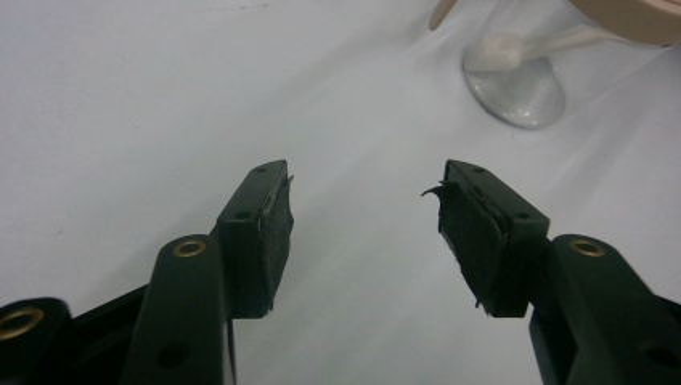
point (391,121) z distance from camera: 20.6 cm
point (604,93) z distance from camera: 25.0 cm
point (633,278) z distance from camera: 6.3 cm
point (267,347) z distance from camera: 15.2 cm
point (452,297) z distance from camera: 17.5 cm
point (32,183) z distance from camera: 15.7 cm
